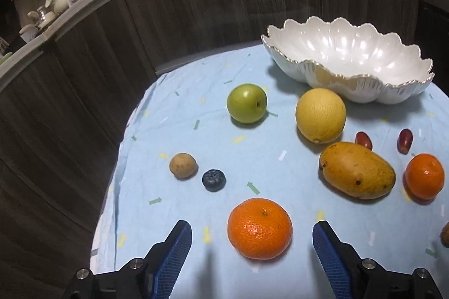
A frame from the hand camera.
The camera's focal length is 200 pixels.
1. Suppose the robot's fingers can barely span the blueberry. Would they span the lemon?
No
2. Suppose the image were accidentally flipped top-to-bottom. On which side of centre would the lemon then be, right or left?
Right
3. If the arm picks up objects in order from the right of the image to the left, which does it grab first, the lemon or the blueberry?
The lemon
